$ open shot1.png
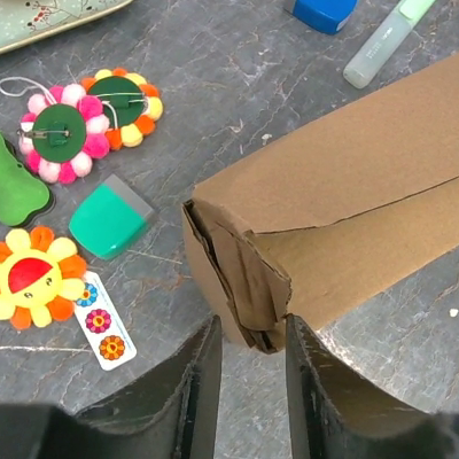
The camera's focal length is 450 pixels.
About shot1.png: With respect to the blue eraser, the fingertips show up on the left side of the frame.
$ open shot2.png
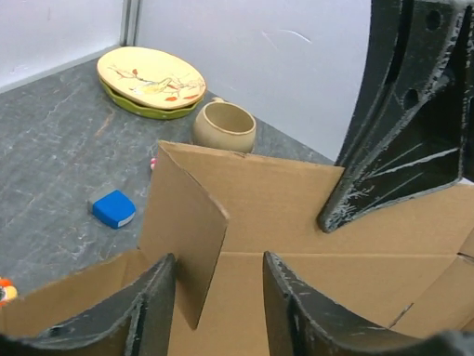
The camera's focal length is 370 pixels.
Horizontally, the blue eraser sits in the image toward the left.
